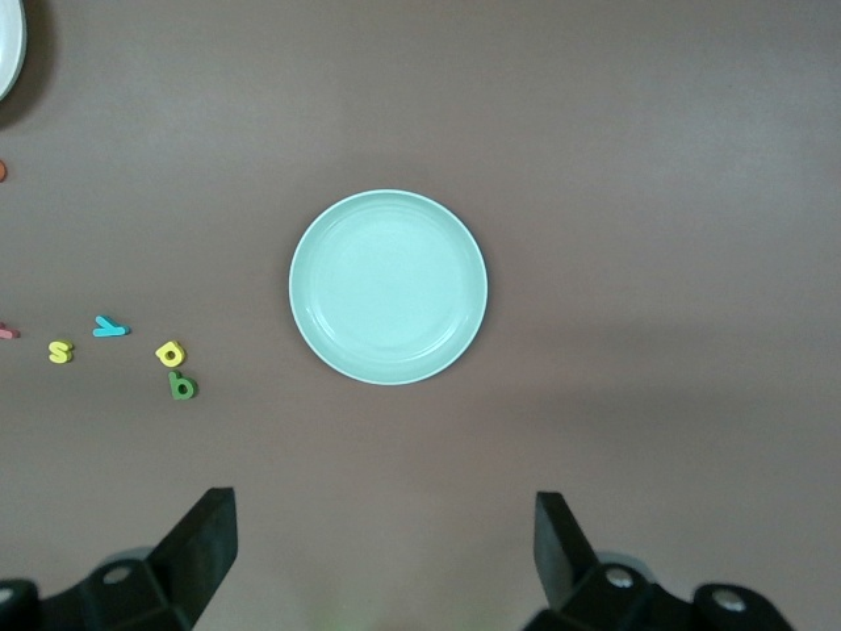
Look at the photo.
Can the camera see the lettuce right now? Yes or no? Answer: No
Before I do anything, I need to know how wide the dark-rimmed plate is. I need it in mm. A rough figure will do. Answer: Dark-rimmed plate not visible
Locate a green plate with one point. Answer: [389, 288]
